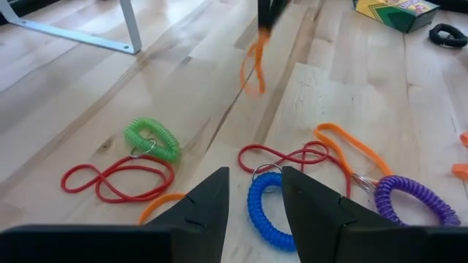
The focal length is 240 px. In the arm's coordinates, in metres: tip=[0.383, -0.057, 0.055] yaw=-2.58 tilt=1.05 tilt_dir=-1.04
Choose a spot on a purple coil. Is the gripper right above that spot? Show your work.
Purple coil: pixel (413, 201)
Where the gripper would land: (245, 228)
Gap right in the image ≈ 0.131 m
Gap up in the image ≈ 0.022 m
Image right, in the arm's axes = (cos(yaw), sin(yaw)) = (cos(-2.58), sin(-2.58)) = (-0.846, -0.533)
Image up, in the arm's axes = (-sin(yaw), cos(yaw)) = (0.533, -0.846)
Move = gap right * image right + gap up * image up = 0.131 * (-0.846, -0.533) + 0.022 * (0.533, -0.846) = (-0.099, -0.088) m
New position = tip + move = (0.383, -0.057) + (-0.099, -0.088) = (0.284, -0.145) m
Distance to move = sqrt((-0.099)^2 + (-0.088)^2) = 0.132 m
Lined up (within 0.02 m)? 0.132 >= 0.02, so no
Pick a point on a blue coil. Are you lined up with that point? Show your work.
Blue coil: pixel (267, 208)
Where the gripper would land: (245, 228)
Gap right in the image ≈ 0.017 m
Gap up in the image ≈ 0.014 m
Image right, in the arm's axes = (cos(yaw), sin(yaw)) = (cos(-2.58), sin(-2.58)) = (-0.846, -0.533)
Image up, in the arm's axes = (-sin(yaw), cos(yaw)) = (0.533, -0.846)
Move = gap right * image right + gap up * image up = 0.017 * (-0.846, -0.533) + 0.014 * (0.533, -0.846) = (-0.007, -0.021) m
New position = tip + move = (0.383, -0.057) + (-0.007, -0.021) = (0.376, -0.078) m
Distance to move = sqrt((-0.007)^2 + (-0.021)^2) = 0.022 m
Lined up (within 0.02 m)? 0.022 >= 0.02, so no
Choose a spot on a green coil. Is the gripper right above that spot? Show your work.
Green coil: pixel (152, 139)
Where the gripper would land: (245, 228)
Gap right in the image ≈ -0.080 m
Gap up in the image ≈ 0.075 m
Image right, in the arm's axes = (cos(yaw), sin(yaw)) = (cos(-2.58), sin(-2.58)) = (-0.846, -0.533)
Image up, in the arm's axes = (-sin(yaw), cos(yaw)) = (0.533, -0.846)
Move = gap right * image right + gap up * image up = -0.080 * (-0.846, -0.533) + 0.075 * (0.533, -0.846) = (0.108, -0.021) m
New position = tip + move = (0.383, -0.057) + (0.108, -0.021) = (0.491, -0.078) m
Distance to move = sqrt(0.108^2 + (-0.021)^2) = 0.110 m
Lined up (within 0.02 m)? 0.110 >= 0.02, so no
